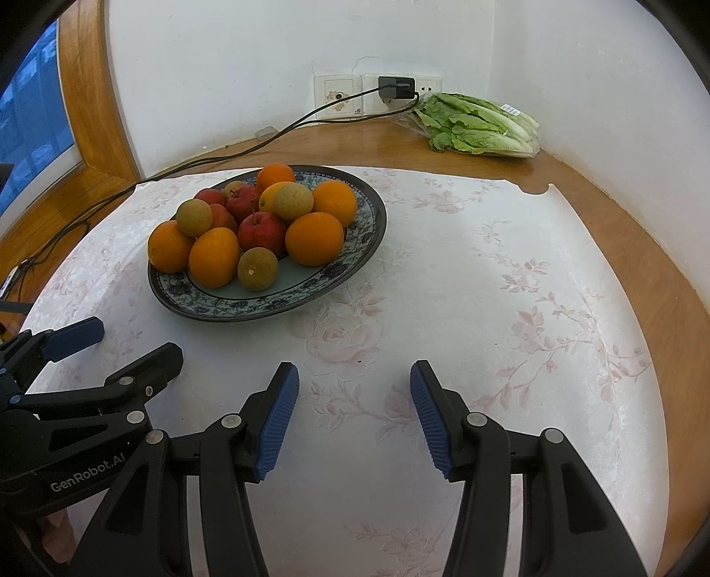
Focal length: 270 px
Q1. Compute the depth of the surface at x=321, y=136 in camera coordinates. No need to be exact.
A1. About 364 mm

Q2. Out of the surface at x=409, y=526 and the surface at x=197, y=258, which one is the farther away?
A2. The surface at x=197, y=258

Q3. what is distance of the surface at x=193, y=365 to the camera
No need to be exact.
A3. About 127 mm

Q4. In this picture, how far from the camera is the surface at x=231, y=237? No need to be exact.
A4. About 148 mm

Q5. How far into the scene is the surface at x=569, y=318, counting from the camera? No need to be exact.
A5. About 137 mm

